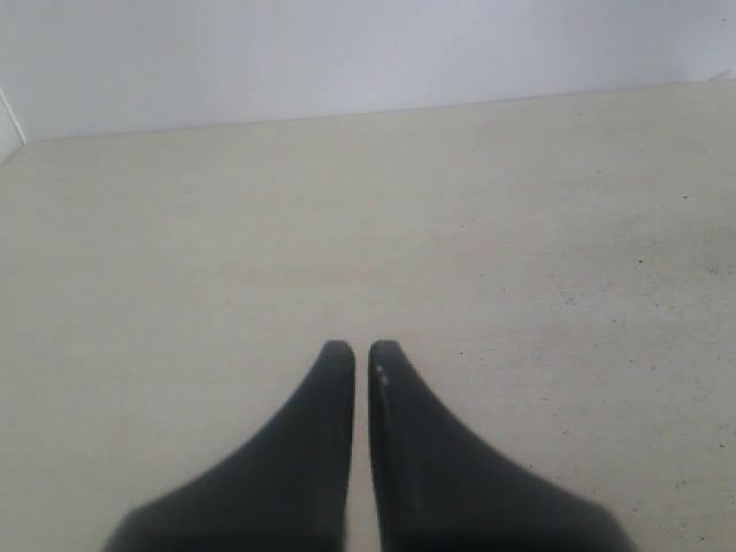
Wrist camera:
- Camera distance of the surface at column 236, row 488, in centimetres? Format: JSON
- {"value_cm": 6.8}
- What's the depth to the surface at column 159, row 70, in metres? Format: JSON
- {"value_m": 0.649}
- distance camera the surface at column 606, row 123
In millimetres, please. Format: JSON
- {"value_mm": 587}
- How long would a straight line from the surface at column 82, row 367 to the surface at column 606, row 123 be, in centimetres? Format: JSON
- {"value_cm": 52.5}
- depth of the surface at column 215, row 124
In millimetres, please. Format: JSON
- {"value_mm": 688}
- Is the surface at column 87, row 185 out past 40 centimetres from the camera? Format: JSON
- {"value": true}
